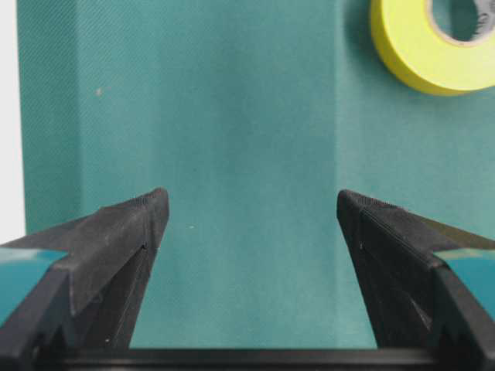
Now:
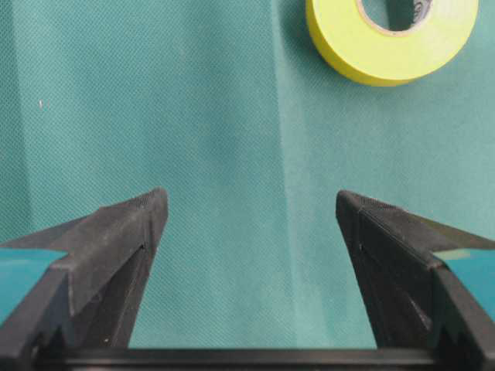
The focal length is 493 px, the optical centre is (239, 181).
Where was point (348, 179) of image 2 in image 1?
[400, 187]
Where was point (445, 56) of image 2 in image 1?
out of view
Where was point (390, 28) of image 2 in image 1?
[453, 37]
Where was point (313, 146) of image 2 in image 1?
[367, 151]
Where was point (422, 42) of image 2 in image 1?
[488, 55]
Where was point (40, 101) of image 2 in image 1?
[99, 89]
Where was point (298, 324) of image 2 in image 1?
[340, 328]
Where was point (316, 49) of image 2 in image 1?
[377, 54]
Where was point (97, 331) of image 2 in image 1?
on the gripper
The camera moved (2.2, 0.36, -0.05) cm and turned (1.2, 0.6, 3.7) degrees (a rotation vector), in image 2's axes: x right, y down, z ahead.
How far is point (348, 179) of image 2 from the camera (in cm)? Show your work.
Same point in image 1: (400, 187)
Lens distortion: small
With the camera's turn undone = (400, 187) rotated by (-1.2, -0.6, -3.7) degrees = (395, 187)
Shift in x = 395 - 348 = 47 px
Pixels from centre = 395 - 239 = 156 px
Depth = (focal length * move right - pixels from centre * move ahead) / shift = (493 * 2.2 - 156 * (-0.05)) / 47 = (1084.6 - (-7.8)) / 47 = 1092.4 / 47 = 23.2 cm
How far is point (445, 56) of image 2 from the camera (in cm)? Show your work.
Same point in image 1: out of view, so can't triangulate
Depth by eye ~ 21.8 cm
